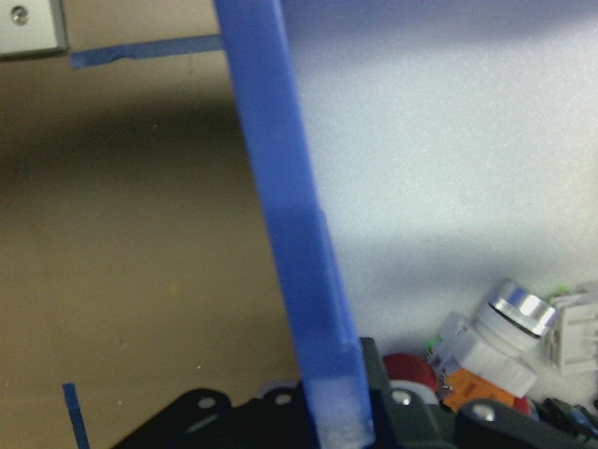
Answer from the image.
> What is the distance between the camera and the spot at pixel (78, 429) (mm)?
It's about 349 millimetres away.
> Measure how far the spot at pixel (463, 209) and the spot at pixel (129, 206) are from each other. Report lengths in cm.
Roughly 22.3 centimetres.
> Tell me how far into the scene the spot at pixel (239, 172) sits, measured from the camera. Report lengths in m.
Maybe 0.303 metres.
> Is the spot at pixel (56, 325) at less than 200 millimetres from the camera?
nope
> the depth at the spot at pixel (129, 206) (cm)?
Close to 30.7 centimetres.
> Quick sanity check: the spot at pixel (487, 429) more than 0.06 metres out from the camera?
yep
